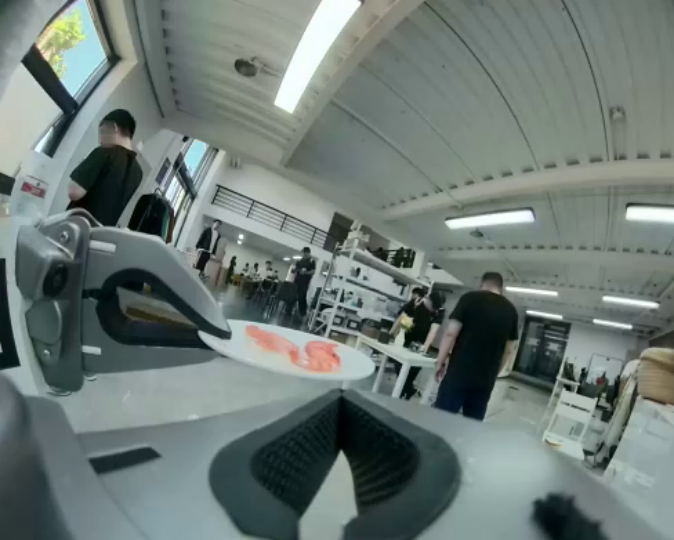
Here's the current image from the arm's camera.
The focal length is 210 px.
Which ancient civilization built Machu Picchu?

The Inca

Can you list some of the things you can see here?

Grippers, a white plate, people, tables, shelves, ceiling lights, windows

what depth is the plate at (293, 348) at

around 0.6 ft

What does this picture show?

A robotic gripper holds a white plate with reddish-orange pieces on it in a large bright room where several people are standing around.

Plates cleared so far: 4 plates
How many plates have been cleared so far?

So far, 4 plates have been cleared.

